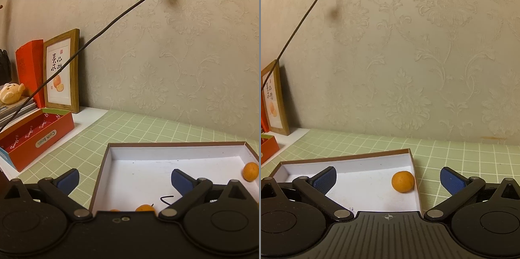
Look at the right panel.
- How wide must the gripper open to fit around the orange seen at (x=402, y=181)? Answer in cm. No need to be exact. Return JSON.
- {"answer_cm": 4}
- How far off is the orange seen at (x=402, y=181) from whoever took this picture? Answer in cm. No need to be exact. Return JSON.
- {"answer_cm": 25}
